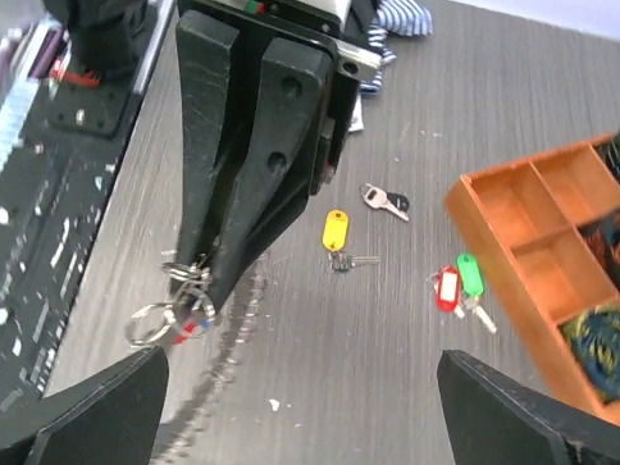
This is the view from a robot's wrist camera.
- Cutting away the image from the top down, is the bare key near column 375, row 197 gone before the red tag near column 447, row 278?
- yes
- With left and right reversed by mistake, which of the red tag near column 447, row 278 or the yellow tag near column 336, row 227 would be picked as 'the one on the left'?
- the red tag
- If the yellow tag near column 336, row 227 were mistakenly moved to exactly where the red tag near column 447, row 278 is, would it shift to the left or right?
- right
